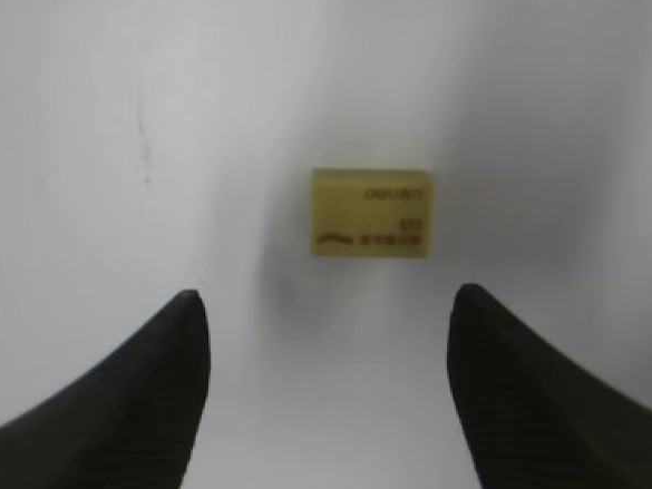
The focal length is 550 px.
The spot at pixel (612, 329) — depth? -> 0.159 meters
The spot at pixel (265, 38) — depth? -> 0.130 meters
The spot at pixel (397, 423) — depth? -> 0.172 meters
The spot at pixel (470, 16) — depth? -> 0.128 meters
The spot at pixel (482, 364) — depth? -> 0.101 meters
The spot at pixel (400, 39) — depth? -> 0.130 meters
